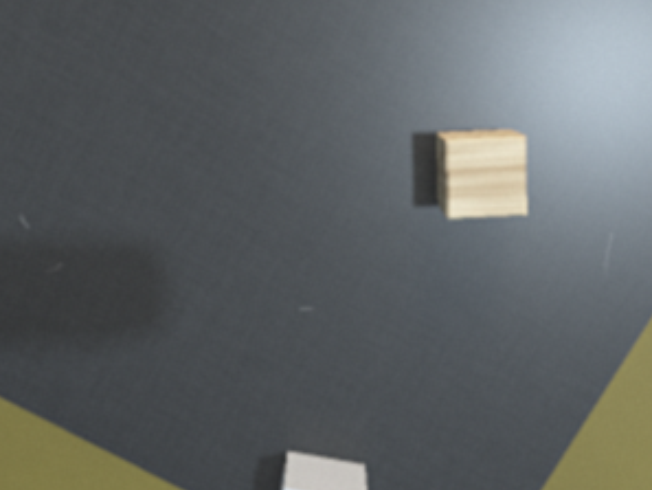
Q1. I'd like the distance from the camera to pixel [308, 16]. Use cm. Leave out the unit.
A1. 34.9

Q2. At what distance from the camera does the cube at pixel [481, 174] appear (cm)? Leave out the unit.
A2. 33.2

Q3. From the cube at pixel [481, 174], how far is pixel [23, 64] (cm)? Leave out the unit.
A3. 18.1

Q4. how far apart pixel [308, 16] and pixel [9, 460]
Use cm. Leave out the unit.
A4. 22.2

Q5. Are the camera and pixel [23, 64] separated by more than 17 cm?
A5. Yes

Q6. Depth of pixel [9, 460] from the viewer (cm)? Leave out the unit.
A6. 38.8

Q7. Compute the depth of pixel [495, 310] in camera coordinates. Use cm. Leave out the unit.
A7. 37.3

